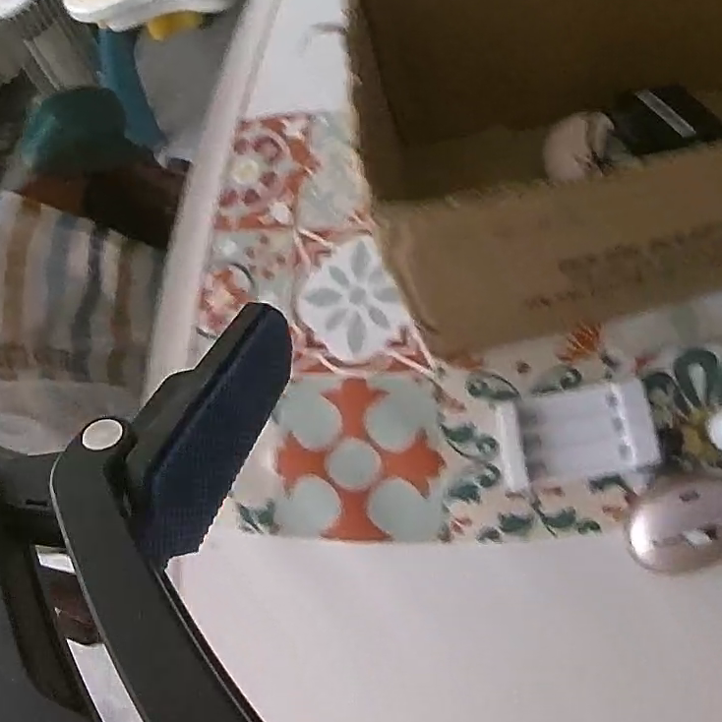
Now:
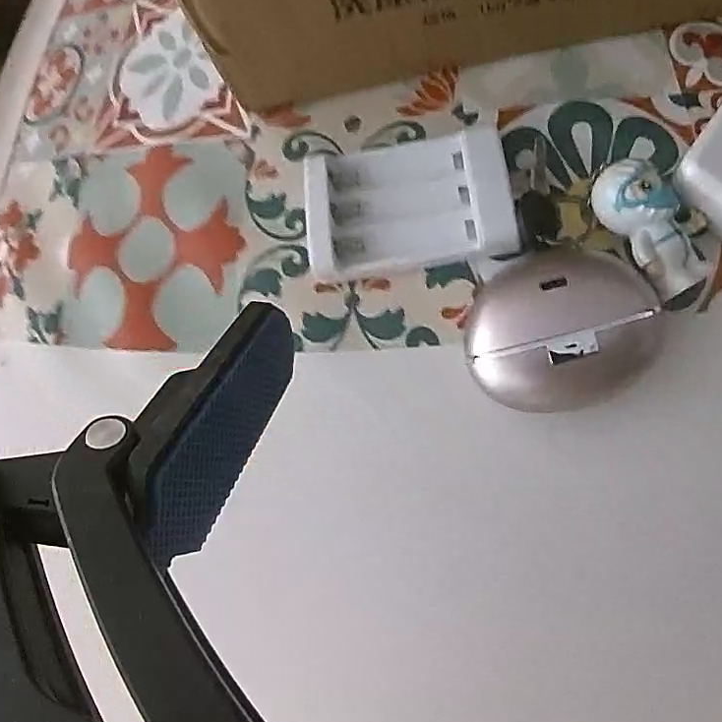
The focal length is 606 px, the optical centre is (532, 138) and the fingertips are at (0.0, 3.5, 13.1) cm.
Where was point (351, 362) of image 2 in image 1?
[538, 548]
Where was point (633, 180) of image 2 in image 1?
out of view
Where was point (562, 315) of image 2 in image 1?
[695, 515]
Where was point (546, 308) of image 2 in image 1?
[684, 511]
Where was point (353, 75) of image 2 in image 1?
[520, 330]
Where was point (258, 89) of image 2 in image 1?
[449, 345]
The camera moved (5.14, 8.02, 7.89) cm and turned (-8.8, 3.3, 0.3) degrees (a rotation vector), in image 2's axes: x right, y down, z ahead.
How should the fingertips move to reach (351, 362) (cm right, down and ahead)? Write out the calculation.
Match in image 1: (538, 548)
Lens distortion: too large to triangulate
Depth by eye ~ 19.3 cm
Right of the camera ~ -6.3 cm
Down from the camera ~ 7.8 cm
Offset = (right, down, depth) - fingertips = (-6.3, 7.8, 19.3) - (0.0, 3.5, 13.1) = (-6.3, 4.3, 6.2) cm
If I closed now, would that point be between the fingertips? no
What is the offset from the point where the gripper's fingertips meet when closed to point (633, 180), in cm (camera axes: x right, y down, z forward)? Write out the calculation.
Match in image 1: out of view, so can't triangulate
Depth by eye ~ 20.2 cm
Right of the camera = (x - centre x) * depth / focal length = (633 - 532) * 20.2 / 606 = 3.4 cm
Down from the camera = (y - centre y) * depth / focal length = (180 - 138) * 20.2 / 606 = 1.4 cm
Offset = (right, down, depth) - fingertips = (3.4, 1.4, 20.2) - (0.0, 3.5, 13.1) = (3.4, -2.1, 7.1) cm
If I closed now, would that point be between the fingertips? no
